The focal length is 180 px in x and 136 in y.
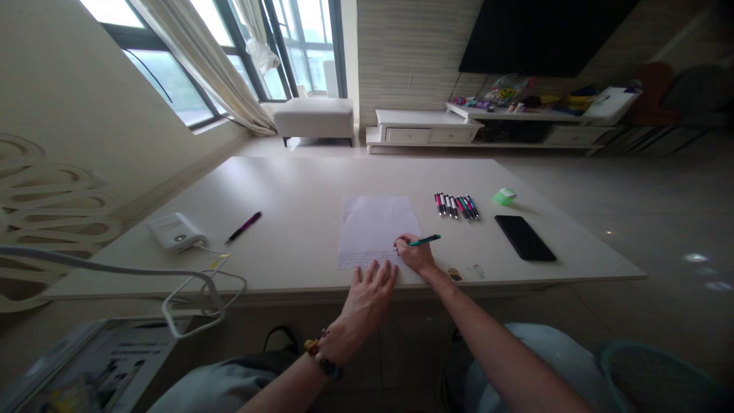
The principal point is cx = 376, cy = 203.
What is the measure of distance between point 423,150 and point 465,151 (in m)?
0.480

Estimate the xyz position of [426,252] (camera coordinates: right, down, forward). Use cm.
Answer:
(10.1, 13.2, 36.5)

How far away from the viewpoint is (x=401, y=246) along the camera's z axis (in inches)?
14.80

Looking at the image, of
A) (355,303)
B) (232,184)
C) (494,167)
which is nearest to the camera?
(355,303)

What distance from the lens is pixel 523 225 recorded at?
501mm

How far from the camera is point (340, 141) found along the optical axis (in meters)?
1.809

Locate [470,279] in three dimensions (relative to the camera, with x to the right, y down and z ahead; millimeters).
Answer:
(195, 209, 377)

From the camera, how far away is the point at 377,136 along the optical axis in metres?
1.678

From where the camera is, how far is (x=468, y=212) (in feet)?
1.776

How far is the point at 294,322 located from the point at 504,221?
0.962 m

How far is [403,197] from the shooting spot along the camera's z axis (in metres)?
0.597

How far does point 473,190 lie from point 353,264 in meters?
0.925

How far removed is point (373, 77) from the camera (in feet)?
5.119

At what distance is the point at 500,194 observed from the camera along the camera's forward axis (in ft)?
1.888

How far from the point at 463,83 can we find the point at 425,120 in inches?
22.47

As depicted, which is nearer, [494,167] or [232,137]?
[494,167]

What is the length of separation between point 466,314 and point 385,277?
0.144 meters

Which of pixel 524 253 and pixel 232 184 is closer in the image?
pixel 524 253

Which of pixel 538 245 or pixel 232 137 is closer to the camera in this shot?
pixel 538 245

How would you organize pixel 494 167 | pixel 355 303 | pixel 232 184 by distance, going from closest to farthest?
pixel 355 303
pixel 494 167
pixel 232 184

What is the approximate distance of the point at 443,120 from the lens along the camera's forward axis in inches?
63.24

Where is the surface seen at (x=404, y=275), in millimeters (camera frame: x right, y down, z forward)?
(58, 199, 377)

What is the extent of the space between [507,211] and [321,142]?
1.785 meters
